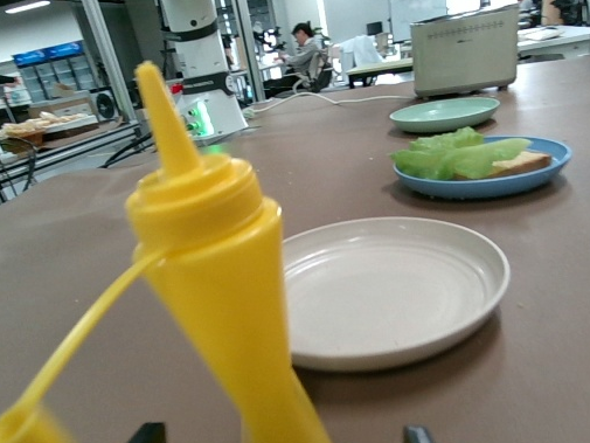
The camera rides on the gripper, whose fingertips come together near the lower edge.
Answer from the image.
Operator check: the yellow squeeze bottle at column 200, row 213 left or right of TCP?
My answer: left.
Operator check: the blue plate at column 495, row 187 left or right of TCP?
My answer: right.
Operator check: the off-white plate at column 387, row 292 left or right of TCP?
My answer: right.
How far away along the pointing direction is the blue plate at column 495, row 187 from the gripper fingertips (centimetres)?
Estimated 30.3 cm.
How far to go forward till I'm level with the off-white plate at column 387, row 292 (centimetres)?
Approximately 16.6 cm.
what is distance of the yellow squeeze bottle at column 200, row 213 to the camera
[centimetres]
The depth is 11.0 cm.
